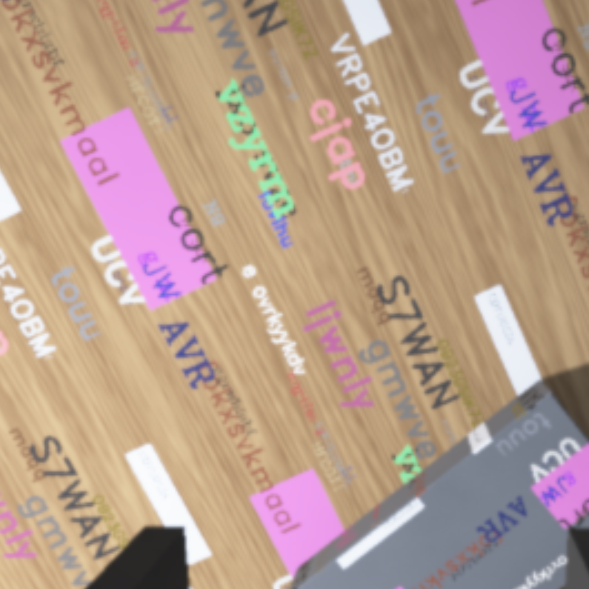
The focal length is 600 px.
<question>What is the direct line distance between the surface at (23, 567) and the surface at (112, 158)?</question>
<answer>17.0 cm</answer>
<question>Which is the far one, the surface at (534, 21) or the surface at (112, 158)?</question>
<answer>The surface at (112, 158)</answer>
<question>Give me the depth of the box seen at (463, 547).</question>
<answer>20.9 cm</answer>
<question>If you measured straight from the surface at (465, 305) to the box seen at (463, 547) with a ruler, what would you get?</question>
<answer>9.2 cm</answer>
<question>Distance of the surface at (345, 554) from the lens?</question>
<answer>21.8 cm</answer>
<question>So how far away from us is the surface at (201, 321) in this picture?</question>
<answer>24.4 cm</answer>
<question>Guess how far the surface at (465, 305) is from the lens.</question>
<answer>22.3 cm</answer>
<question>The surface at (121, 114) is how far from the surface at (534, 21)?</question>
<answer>15.5 cm</answer>
